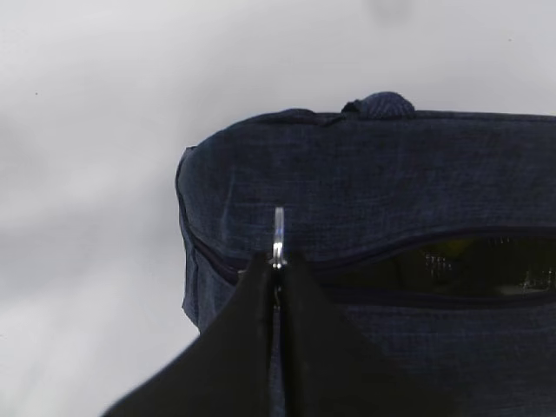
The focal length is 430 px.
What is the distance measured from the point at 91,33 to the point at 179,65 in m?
0.07

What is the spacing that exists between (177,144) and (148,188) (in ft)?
0.14

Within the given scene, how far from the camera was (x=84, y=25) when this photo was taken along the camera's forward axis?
13.92 inches

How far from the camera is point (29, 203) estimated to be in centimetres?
33.7

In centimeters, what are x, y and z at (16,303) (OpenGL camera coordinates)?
(-20.2, -8.5, -33.0)

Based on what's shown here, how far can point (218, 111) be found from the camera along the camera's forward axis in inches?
14.29

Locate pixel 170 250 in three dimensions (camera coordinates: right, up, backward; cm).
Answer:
(-8.9, -4.7, -34.9)

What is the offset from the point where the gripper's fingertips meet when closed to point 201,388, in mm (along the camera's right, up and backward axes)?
(-10, -3, 59)

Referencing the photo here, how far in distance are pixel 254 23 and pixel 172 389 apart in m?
0.36

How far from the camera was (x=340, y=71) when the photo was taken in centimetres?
38.1

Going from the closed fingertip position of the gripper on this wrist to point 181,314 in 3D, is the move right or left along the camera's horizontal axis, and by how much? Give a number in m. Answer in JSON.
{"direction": "left", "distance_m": 0.079}

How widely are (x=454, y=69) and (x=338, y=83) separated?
0.11 m

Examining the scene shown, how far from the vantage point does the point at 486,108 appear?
1.314 ft

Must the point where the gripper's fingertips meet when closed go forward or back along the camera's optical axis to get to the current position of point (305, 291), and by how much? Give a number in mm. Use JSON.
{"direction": "back", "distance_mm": 27}

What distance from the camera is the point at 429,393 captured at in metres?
0.06

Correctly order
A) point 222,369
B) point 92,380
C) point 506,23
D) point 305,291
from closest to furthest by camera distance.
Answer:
1. point 222,369
2. point 305,291
3. point 92,380
4. point 506,23

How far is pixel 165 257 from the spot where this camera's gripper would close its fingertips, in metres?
0.25

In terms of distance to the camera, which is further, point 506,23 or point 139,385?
point 506,23

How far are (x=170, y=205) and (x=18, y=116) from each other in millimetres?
137

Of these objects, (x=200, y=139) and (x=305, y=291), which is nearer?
(x=305, y=291)

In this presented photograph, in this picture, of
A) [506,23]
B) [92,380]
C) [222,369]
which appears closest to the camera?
[222,369]

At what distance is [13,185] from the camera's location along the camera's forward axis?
0.34 m

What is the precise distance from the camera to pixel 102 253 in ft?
1.12

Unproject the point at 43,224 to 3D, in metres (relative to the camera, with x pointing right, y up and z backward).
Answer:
(-0.185, -0.025, -0.337)

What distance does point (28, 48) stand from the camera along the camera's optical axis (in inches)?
13.65

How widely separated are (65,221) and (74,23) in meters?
0.16
